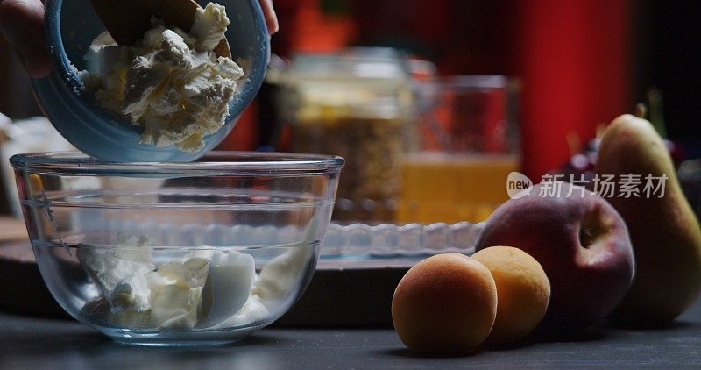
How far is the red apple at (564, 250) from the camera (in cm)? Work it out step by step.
Endpoints: (510, 199), (606, 317)
Physical span ≈ 7.7 cm
Span in the image = √((606 - 510)² + (317 - 199)²) = 152 px
Focal length ≈ 1580 px
Distance = focal length × physical span / span in the image = 1580 × 7.7 / 152 = 80.0 cm
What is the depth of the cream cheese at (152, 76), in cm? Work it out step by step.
Endpoints: (79, 74), (245, 74)
Physical span ≈ 7.6 cm
Span in the image = 245 - 79 = 166 px
Distance = focal length × physical span / span in the image = 1580 × 7.6 / 166 = 72.3 cm
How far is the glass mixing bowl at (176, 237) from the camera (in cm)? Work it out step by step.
Endpoints: (10, 164), (344, 160)
Physical span ≈ 15.9 cm
Span in the image = √((344 - 10)² + (164 - 160)²) = 334 px
Distance = focal length × physical span / span in the image = 1580 × 15.9 / 334 = 75.2 cm
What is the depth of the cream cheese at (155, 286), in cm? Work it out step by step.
Endpoints: (80, 264), (255, 271)
Physical span ≈ 8.1 cm
Span in the image = √((255 - 80)² + (271 - 264)²) = 175 px
Distance = focal length × physical span / span in the image = 1580 × 8.1 / 175 = 73.1 cm
